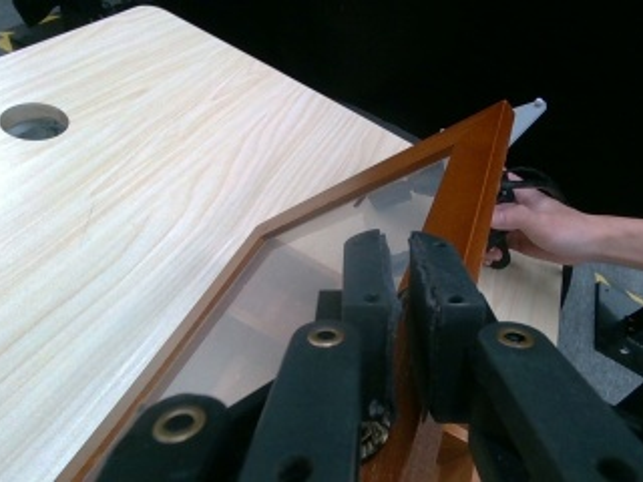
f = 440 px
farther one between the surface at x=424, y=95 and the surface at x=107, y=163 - the surface at x=424, y=95
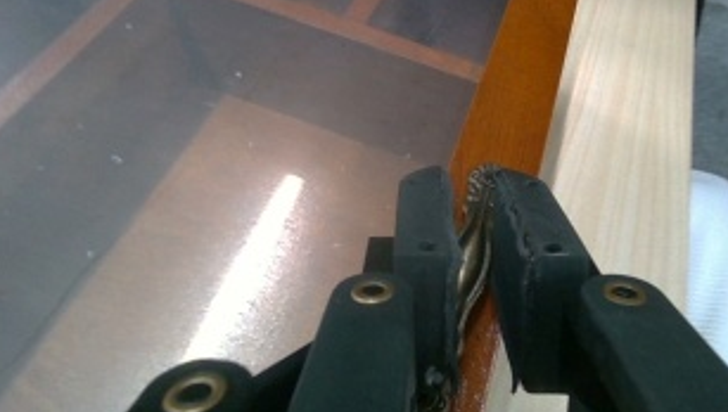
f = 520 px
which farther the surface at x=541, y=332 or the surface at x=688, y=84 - the surface at x=688, y=84
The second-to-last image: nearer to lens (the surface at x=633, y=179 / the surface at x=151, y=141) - the surface at x=151, y=141
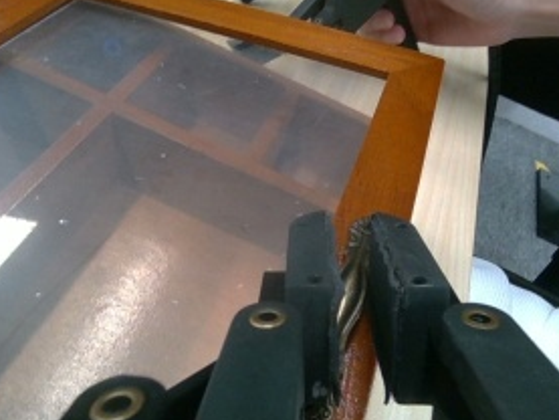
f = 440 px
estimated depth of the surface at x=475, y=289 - 31.4 cm
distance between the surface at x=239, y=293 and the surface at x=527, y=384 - 10.0 cm
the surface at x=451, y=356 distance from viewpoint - 6.5 cm
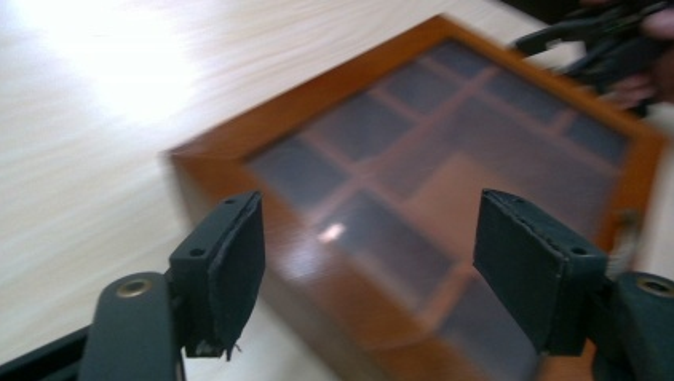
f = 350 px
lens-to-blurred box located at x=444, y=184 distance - 19.0 cm
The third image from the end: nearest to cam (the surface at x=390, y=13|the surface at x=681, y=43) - the surface at x=390, y=13
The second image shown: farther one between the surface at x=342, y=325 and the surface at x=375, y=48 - the surface at x=375, y=48
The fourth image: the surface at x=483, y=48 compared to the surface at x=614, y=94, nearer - the surface at x=483, y=48
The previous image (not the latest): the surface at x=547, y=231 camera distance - 133.5 cm
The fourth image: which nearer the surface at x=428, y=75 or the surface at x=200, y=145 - the surface at x=200, y=145
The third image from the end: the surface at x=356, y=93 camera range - 17.2 cm
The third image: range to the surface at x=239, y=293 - 14.3 cm
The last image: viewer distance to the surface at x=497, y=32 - 44.6 cm
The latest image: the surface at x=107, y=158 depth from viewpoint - 22.1 cm
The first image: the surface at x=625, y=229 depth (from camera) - 36.6 cm
